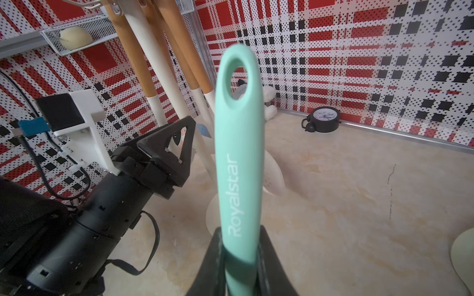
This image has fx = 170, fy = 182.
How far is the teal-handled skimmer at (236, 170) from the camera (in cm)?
7.6
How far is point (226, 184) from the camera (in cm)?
7.6
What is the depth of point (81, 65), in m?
0.527
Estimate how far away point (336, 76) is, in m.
0.532
